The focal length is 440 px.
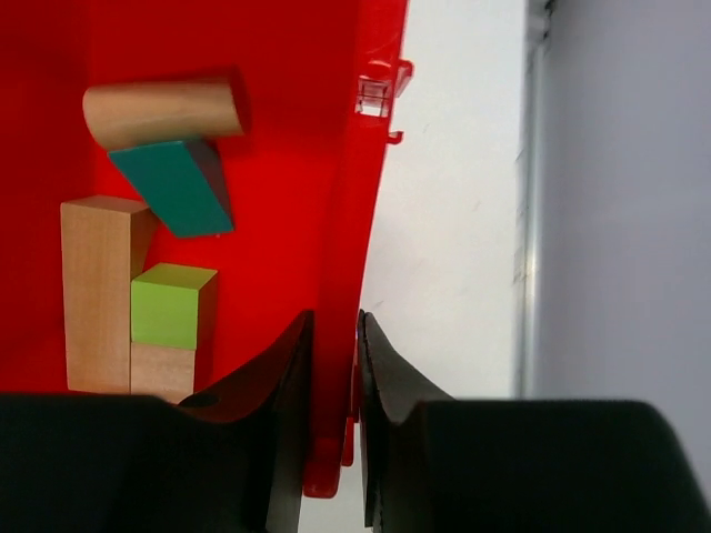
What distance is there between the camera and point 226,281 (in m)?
0.188

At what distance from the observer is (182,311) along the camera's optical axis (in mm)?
166

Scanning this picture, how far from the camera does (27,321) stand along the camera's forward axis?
157 millimetres

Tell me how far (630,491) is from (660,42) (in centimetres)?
41.6

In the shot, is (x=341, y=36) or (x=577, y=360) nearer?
(x=341, y=36)

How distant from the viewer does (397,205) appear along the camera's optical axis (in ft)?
1.156

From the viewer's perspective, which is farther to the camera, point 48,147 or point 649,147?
point 649,147

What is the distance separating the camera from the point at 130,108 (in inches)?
5.71

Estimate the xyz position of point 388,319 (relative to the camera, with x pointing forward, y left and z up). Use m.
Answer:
(0.345, -0.026, -0.036)

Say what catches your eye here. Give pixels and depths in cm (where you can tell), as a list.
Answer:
- blocks (98,291): 16.6 cm
- red bin (371,201)

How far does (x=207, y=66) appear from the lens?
0.529ft

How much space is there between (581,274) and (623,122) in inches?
5.16

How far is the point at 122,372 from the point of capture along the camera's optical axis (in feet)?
0.562

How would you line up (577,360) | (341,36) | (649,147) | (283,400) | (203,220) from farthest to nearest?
(577,360)
(649,147)
(203,220)
(341,36)
(283,400)

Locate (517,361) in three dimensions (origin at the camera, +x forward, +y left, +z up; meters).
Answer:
(0.378, -0.140, -0.077)

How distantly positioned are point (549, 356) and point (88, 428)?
422mm

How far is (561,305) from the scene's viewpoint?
0.399m

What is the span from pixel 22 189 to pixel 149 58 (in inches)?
2.54
